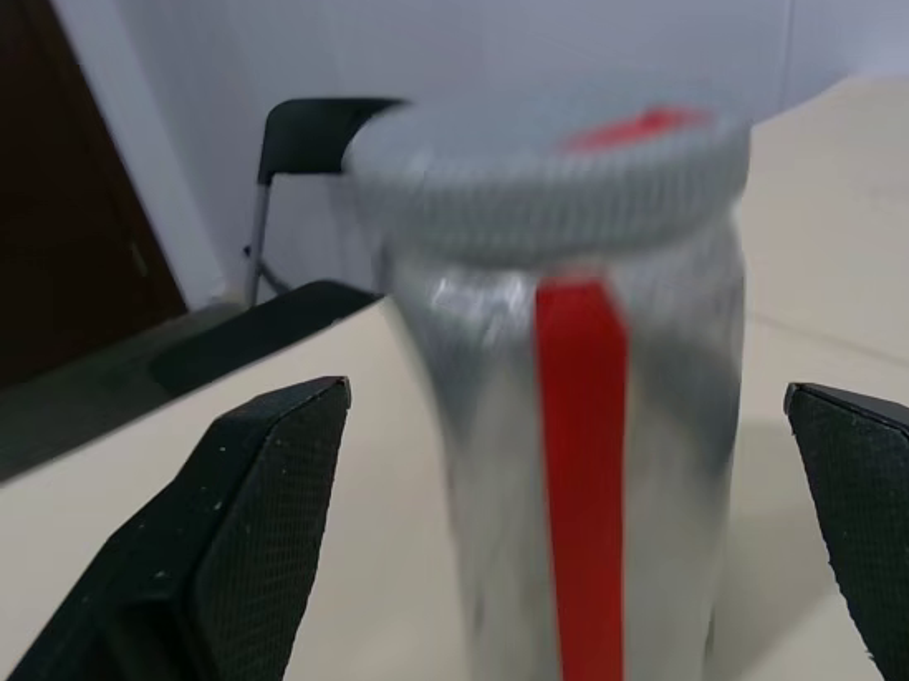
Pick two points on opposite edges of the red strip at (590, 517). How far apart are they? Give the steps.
Real span ≈ 1.0 cm
Edge pixels: (548, 517), (621, 517)
Span in the image = 621 - 548 = 73 px
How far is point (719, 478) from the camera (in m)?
0.108
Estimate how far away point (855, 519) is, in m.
0.082
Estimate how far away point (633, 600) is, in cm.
10.4
